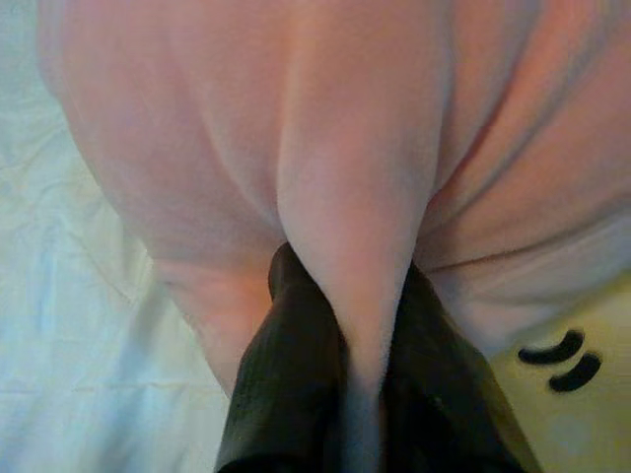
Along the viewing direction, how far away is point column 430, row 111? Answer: Around 65mm
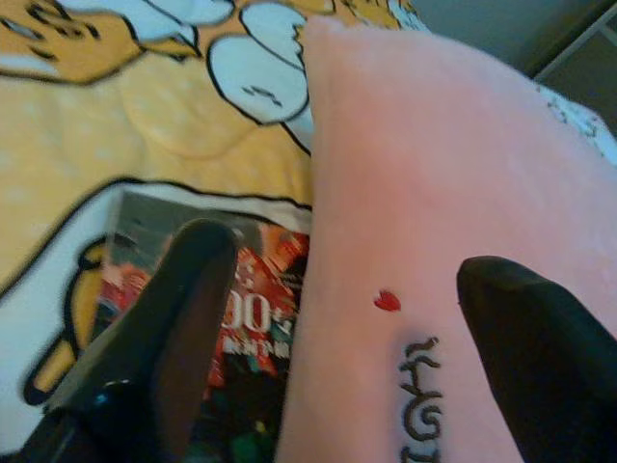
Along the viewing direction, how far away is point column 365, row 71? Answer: Around 235mm
